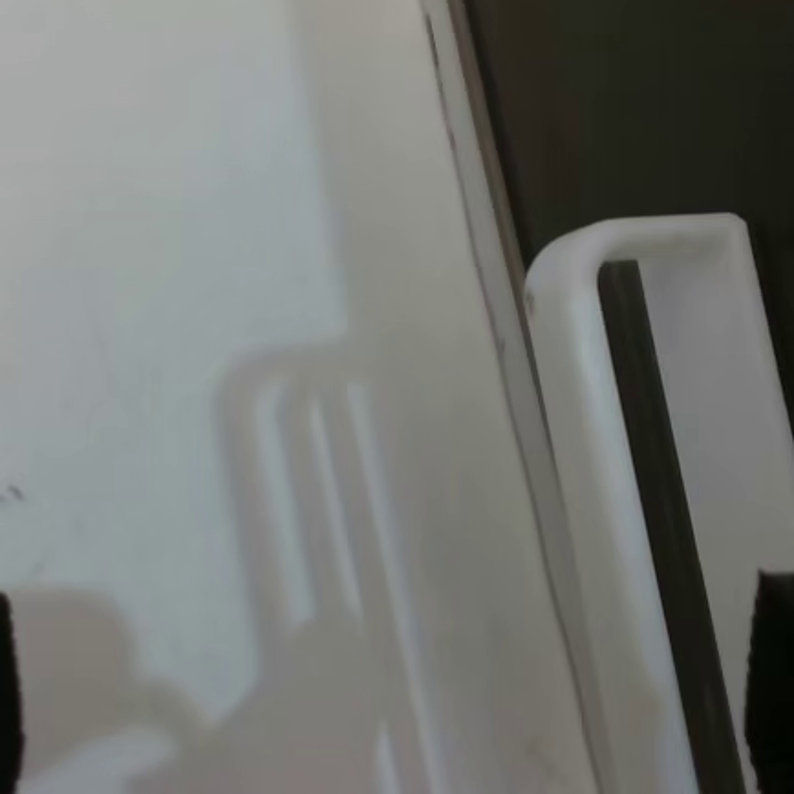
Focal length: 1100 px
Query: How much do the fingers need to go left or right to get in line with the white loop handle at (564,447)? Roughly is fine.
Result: Right by 2 centimeters
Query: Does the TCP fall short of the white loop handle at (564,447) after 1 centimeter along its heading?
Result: Yes
